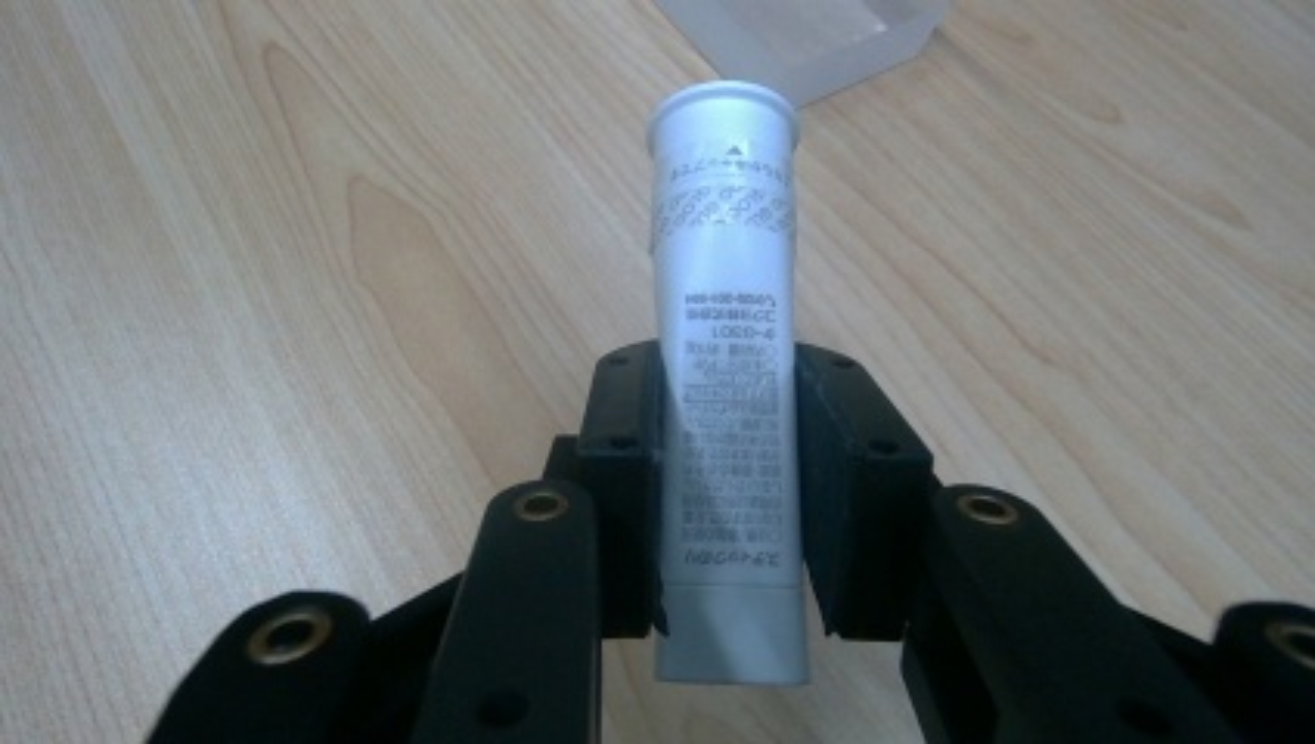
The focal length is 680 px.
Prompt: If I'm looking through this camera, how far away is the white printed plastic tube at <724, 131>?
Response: approximately 0.111 metres

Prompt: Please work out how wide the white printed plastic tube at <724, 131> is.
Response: approximately 0.018 metres

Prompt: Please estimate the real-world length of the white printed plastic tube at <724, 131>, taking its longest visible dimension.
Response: approximately 0.092 metres

